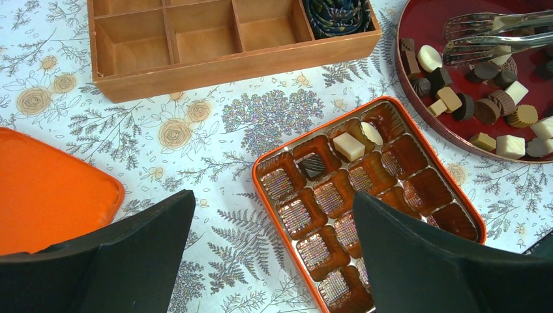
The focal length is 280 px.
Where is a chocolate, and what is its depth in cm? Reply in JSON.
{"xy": [463, 113], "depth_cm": 35.2}
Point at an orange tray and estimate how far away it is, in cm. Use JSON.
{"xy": [400, 173], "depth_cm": 32.5}
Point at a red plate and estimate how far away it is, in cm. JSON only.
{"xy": [427, 13], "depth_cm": 41.6}
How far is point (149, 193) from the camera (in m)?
0.322
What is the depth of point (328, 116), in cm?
36.3
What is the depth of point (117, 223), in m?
0.094
